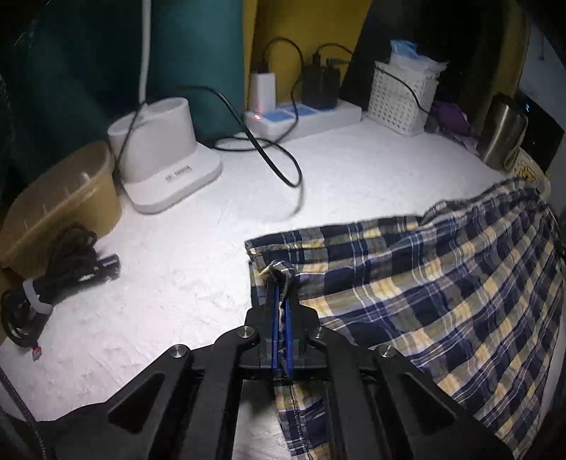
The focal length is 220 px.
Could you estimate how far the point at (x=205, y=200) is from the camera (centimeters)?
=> Roughly 18.3 centimeters
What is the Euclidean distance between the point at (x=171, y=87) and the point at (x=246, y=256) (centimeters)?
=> Roughly 18.7 centimeters
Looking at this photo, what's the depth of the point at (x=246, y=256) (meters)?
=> Roughly 0.149 meters
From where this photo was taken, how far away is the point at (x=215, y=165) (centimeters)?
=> Roughly 20.2 centimeters
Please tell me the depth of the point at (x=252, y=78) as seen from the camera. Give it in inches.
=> Roughly 8.7 inches
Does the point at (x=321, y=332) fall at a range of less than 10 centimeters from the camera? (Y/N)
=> Y
